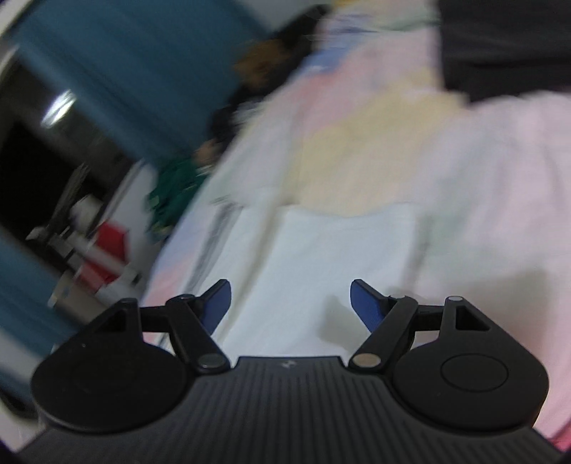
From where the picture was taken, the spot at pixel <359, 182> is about thirty-five centimetres away.
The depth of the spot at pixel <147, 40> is one hundred sixteen centimetres.
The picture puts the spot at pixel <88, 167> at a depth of one hundred forty-one centimetres.
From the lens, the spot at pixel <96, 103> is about one hundred fourteen centimetres away.
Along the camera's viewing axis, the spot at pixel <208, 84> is one hundred forty-six centimetres out.
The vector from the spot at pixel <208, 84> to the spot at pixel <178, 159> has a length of fifty-two centimetres.
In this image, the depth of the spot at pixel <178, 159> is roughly one hundred forty-six centimetres.
